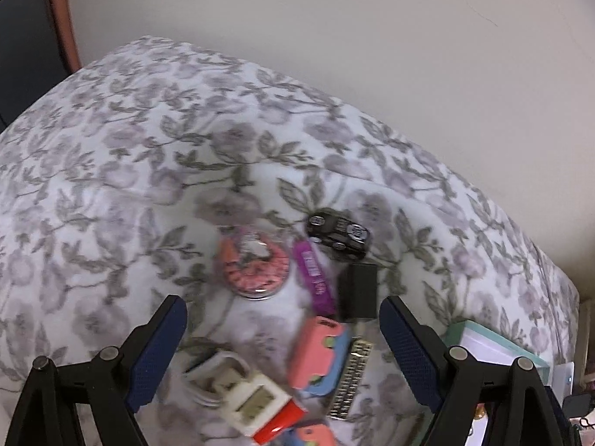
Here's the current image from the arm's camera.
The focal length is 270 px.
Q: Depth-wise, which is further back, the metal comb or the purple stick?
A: Of the metal comb and the purple stick, the one sitting further away is the purple stick.
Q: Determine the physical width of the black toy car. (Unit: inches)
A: The width across the black toy car works out to 1.4 inches.
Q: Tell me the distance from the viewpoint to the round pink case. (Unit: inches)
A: Looking through the camera, the round pink case is about 9.5 inches away.
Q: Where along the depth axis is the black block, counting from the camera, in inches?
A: The depth of the black block is 8.8 inches.
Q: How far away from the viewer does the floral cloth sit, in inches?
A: The distance between the lens and the floral cloth is 10.9 inches.
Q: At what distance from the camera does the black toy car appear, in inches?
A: In camera coordinates, the black toy car has a depth of 10.6 inches.
